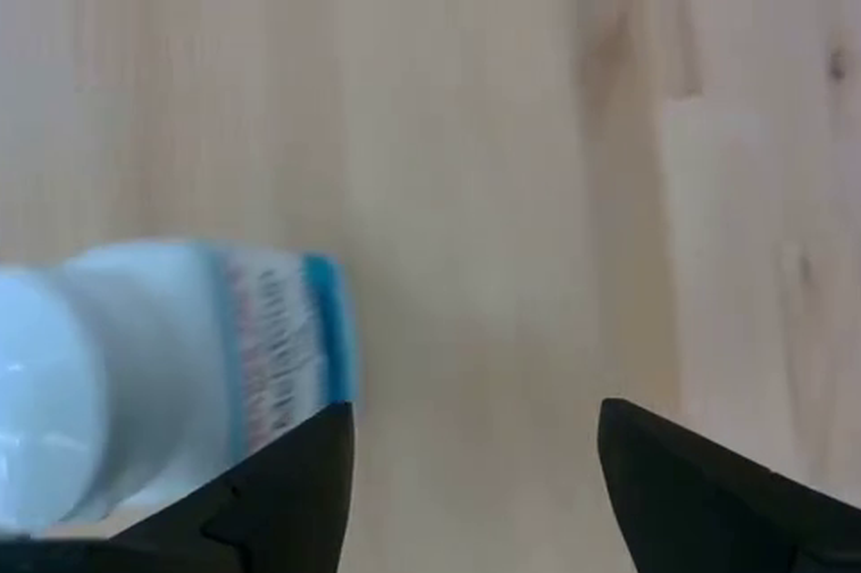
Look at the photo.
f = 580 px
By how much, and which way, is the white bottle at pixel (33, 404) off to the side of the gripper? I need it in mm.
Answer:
65 millimeters to the left.
